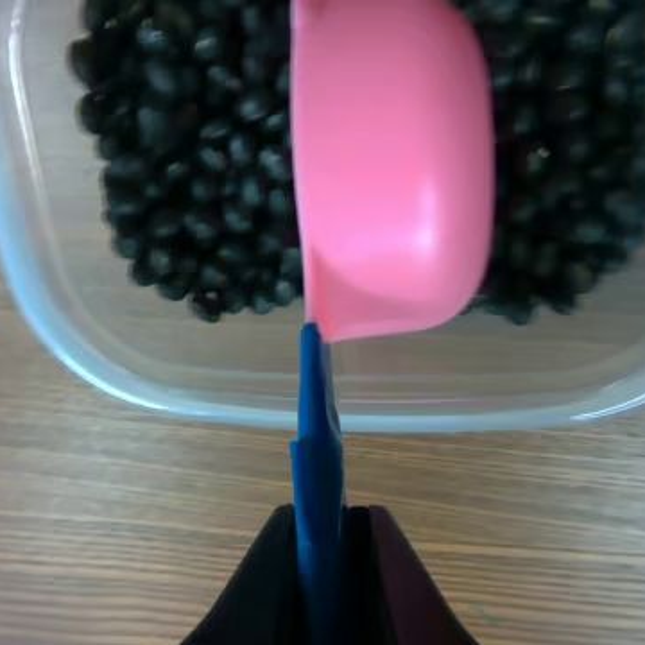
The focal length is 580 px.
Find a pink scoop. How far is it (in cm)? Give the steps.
Location: (393, 162)
Edges: (294, 171), (493, 171)
Apparent size = 493 - 294 = 199 px
Real size ≈ 4.4 cm
Distance from the camera = focal length · real size / apparent size = 580 · 4.4 / 199 = 12.8 cm
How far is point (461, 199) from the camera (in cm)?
12.6
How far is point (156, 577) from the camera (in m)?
0.266
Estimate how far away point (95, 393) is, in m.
0.231
